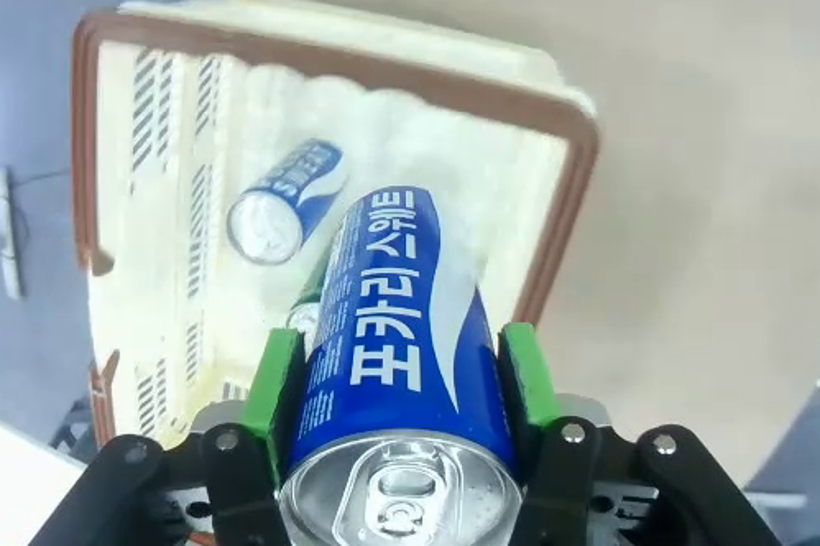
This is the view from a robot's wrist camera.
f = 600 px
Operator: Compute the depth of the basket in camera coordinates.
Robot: It's about 39.8 centimeters away.
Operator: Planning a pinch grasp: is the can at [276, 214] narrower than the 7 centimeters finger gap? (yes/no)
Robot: Yes
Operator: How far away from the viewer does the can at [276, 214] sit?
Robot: About 35.9 centimeters from the camera.
